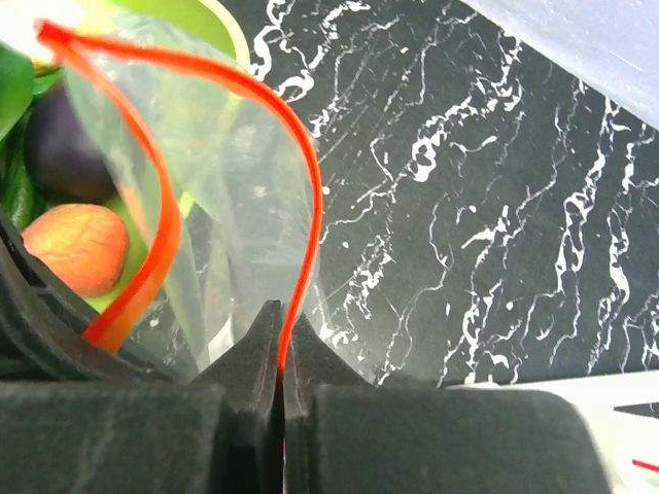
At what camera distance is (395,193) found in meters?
0.396

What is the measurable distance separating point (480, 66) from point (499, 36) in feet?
0.149

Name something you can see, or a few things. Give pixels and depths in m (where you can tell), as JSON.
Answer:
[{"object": "eggplant", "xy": [61, 154], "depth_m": 0.261}, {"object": "bag", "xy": [231, 154]}, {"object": "orange fruit", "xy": [76, 247], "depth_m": 0.255}, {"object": "zipper", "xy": [315, 175]}]

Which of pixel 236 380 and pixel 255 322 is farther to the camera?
pixel 255 322

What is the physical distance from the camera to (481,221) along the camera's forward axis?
413mm

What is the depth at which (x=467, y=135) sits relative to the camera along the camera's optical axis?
1.411 feet

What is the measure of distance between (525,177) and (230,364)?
41.3 cm

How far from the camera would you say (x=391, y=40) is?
1.410 ft

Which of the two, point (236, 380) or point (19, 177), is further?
point (19, 177)

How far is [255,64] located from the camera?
15.20 inches

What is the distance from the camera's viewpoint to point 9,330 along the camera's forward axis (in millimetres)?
64

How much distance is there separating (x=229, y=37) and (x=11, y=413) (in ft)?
1.029

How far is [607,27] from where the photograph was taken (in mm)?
439

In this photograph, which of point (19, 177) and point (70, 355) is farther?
point (19, 177)

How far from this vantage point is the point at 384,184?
39.5cm

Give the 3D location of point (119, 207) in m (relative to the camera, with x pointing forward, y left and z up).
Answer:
(0.308, 0.151, 0.029)

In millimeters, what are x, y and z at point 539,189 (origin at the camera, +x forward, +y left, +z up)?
(438, -195, 53)

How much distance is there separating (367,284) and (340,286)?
23 mm
